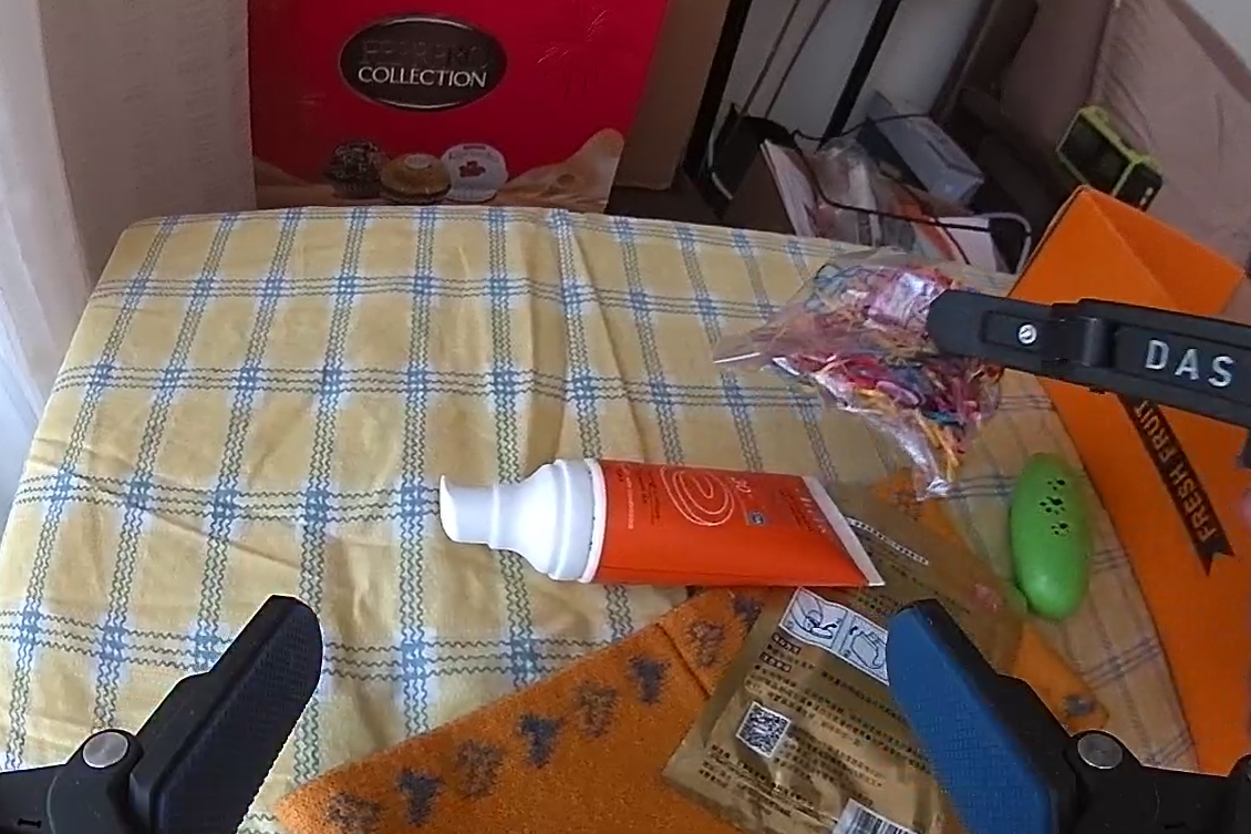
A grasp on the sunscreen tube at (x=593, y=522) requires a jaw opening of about three centimetres.
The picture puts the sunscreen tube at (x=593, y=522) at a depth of seventeen centimetres.
